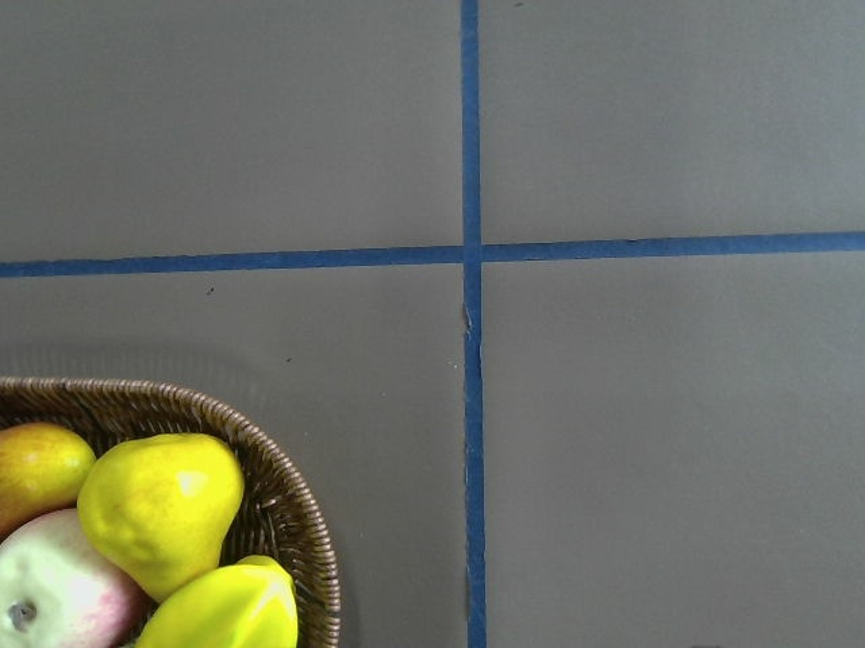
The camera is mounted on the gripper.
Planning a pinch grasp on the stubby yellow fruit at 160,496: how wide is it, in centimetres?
I'd put it at 7.5 centimetres.
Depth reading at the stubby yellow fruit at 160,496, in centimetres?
Looks like 29.1 centimetres.
